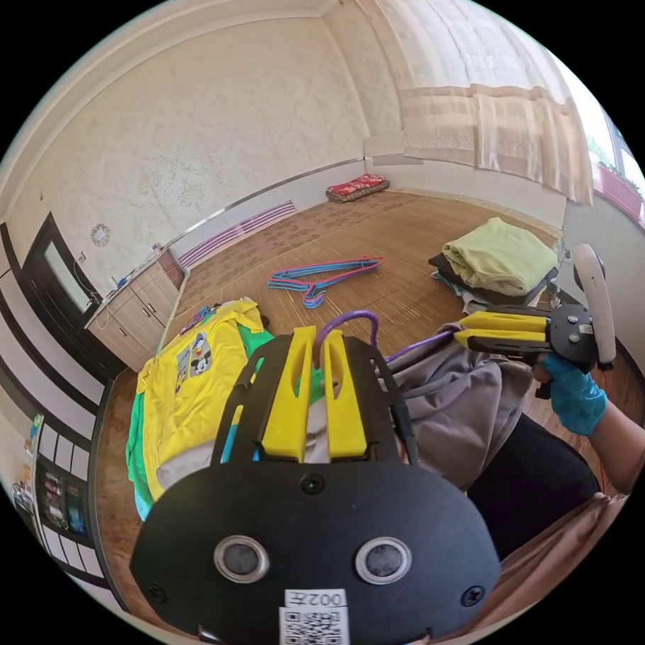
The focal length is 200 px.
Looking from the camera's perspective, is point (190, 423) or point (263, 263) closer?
point (190, 423)

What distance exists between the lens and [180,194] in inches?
52.66

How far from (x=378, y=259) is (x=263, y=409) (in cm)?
73.3

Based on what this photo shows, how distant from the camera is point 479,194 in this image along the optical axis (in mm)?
966

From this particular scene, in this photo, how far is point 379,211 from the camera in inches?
47.96

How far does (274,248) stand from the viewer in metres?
1.255

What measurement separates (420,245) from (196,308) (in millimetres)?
1206

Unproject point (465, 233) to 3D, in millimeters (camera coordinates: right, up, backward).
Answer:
(687, 432, -760)

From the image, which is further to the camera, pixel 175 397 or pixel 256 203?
pixel 256 203

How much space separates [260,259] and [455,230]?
1115 millimetres

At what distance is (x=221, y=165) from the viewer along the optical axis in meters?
1.349

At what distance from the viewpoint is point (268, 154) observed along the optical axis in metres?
1.460

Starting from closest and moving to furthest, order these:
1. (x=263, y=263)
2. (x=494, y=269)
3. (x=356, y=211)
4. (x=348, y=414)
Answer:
(x=348, y=414) → (x=494, y=269) → (x=263, y=263) → (x=356, y=211)

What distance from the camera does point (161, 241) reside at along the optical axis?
1477 millimetres

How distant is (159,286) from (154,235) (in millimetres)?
591

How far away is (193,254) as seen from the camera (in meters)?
1.665

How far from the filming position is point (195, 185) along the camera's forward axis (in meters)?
1.356

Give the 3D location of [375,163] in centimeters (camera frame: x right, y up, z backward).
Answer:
(57.5, 170.2, -170.6)

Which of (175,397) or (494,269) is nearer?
(494,269)

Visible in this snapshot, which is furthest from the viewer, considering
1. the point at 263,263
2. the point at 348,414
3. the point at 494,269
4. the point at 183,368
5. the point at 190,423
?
the point at 263,263

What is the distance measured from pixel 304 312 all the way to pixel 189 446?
520 mm

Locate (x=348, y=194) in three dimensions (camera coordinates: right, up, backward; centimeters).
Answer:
(23.7, 117.0, -160.1)

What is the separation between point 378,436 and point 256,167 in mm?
2170
